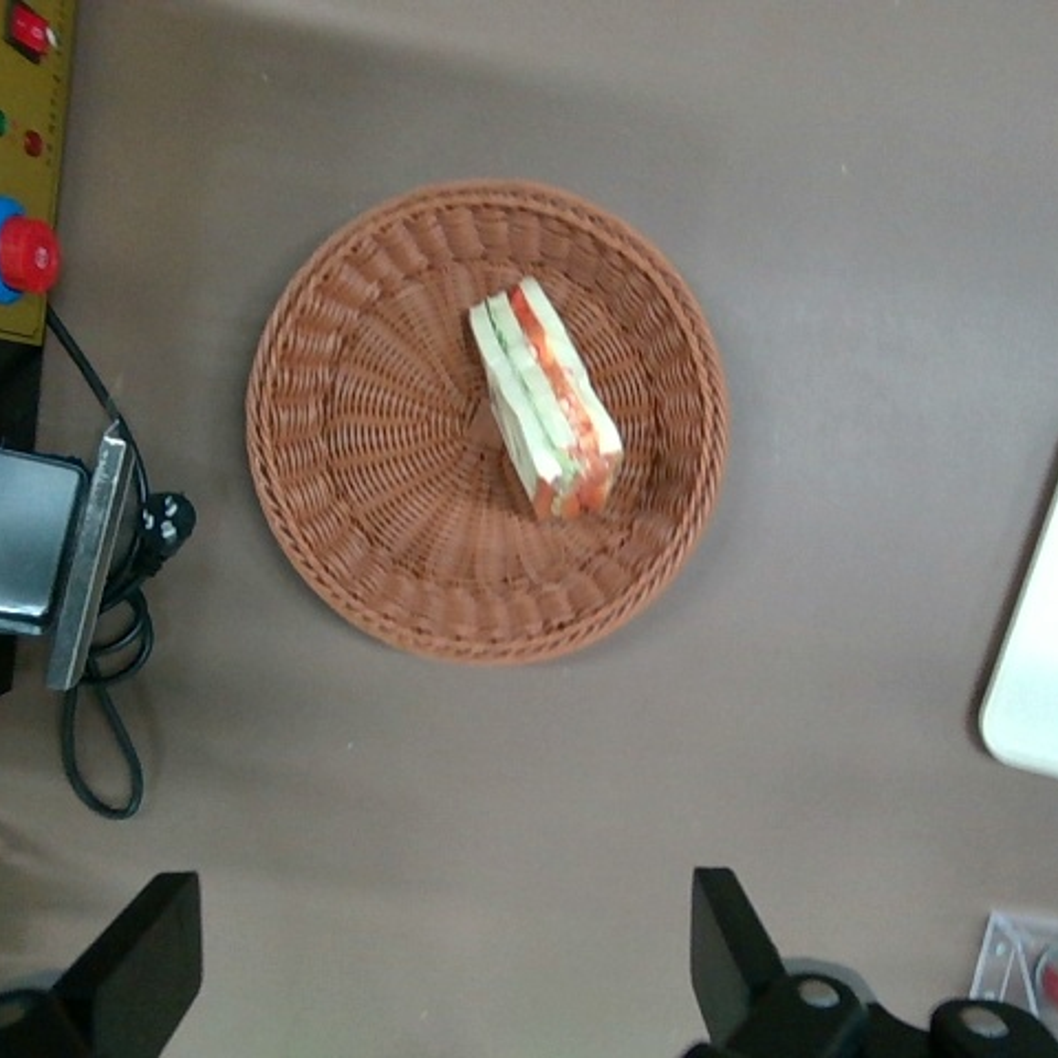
Imagine arms parked at each side of the frame. Which arm, right or left, would need to stretch less to reach the red button at (27,247)?
=> left
Which word should go in the gap of 'in real life, the reddish-brown wicker basket at (391,494) is ___ than the red button at (27,247)', bigger or smaller?
=> bigger
Would a positive result for the width of the red button at (27,247) minus the width of the reddish-brown wicker basket at (391,494) indicate a calculation mistake?
=> yes
